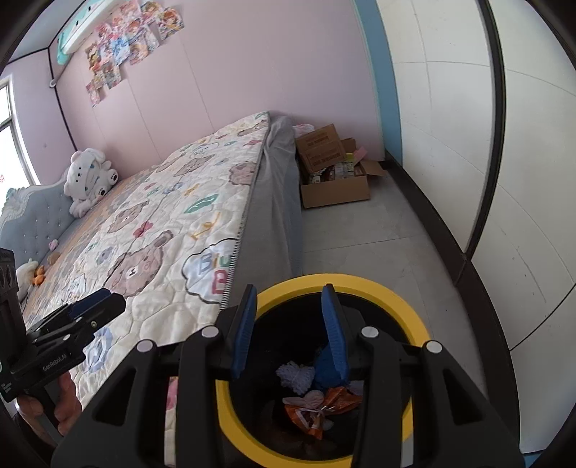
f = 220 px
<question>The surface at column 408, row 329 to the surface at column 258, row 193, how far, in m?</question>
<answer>Roughly 0.471 m</answer>
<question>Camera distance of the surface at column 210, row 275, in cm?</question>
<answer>Roughly 33.8 cm</answer>
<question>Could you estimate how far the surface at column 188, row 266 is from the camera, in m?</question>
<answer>Roughly 0.365 m</answer>
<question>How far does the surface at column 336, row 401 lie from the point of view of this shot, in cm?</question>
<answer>Roughly 30.5 cm</answer>
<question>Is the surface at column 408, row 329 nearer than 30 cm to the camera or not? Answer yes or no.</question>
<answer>Yes</answer>
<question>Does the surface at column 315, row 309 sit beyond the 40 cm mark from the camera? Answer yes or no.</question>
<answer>No</answer>
